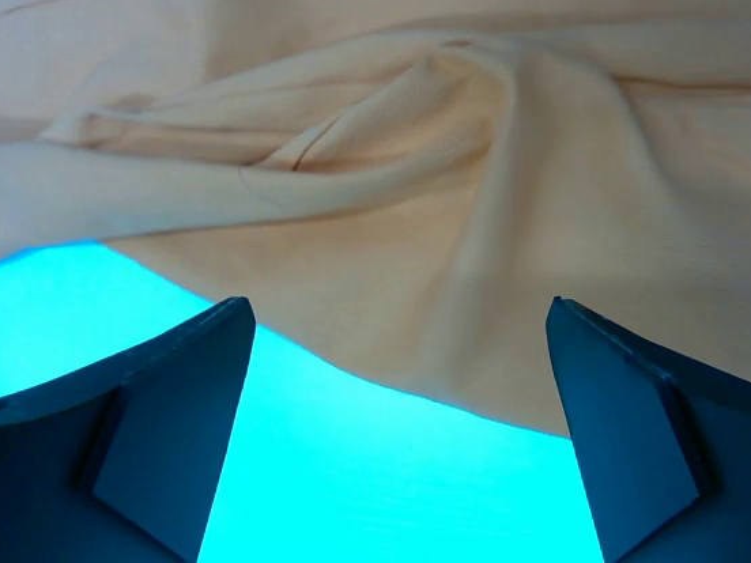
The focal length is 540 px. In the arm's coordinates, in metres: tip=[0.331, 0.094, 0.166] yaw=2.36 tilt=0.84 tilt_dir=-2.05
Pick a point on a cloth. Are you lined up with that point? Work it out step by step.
Cloth: at (399, 128)
Spot straight below the gripper: (495, 251)
Gap right in the image ≈ -0.057 m
Gap up in the image ≈ 0.072 m
Image right, in the arm's axes = (cos(yaw), sin(yaw)) = (cos(2.36), sin(2.36)) = (-0.710, 0.704)
Image up, in the arm's axes = (-sin(yaw), cos(yaw)) = (-0.704, -0.710)
Move = gap right × image right + gap up × image up = -0.057 × (-0.710, 0.704) + 0.072 × (-0.704, -0.710) = (-0.010, -0.091) m
Goal = tip + move = (0.331, 0.094) + (-0.010, -0.091) = (0.321, 0.003) m
Distance to move = √((-0.010)² + (-0.091)²) = 0.092 m
Lined up (within 0.02 m)? 0.092 ≥ 0.02, so no
